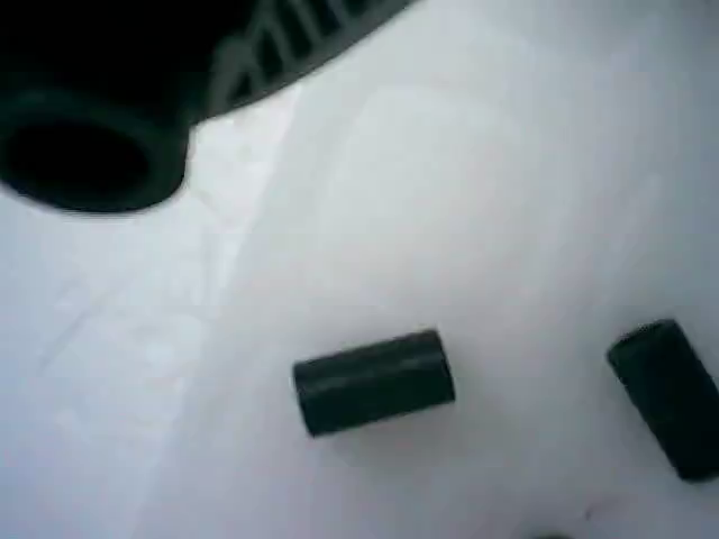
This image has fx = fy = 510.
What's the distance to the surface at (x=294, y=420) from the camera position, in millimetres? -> It's roughly 263 millimetres from the lens.
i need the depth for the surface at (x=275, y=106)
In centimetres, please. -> The surface at (x=275, y=106) sits about 27.5 centimetres away.
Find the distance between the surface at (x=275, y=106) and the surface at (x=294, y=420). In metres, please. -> 0.168 metres or so.
